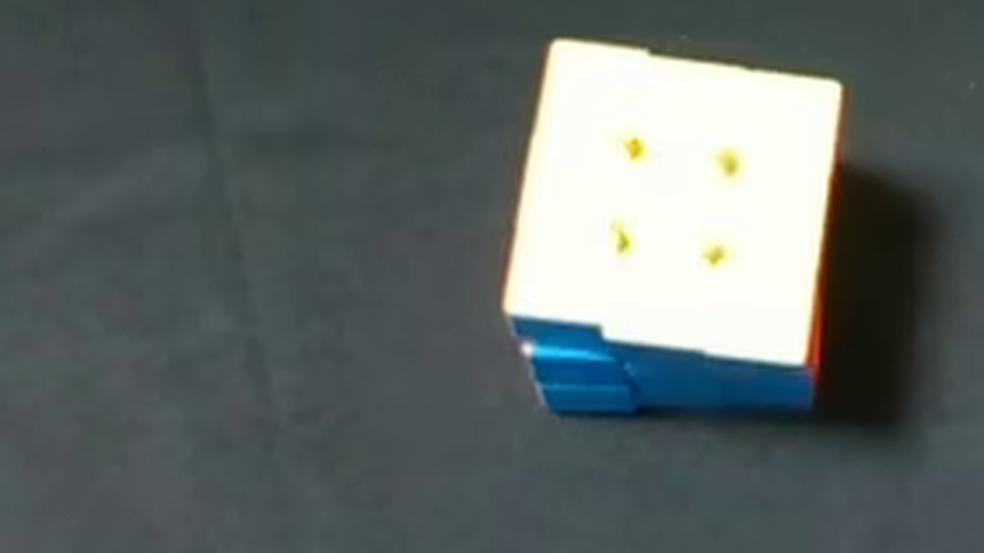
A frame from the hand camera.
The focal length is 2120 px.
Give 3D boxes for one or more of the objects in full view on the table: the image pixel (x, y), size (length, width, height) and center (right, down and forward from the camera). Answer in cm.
rubik's cube: [674, 215]; [6.0, 5.6, 6.0]; [3.7, -0.4, 41.6] cm

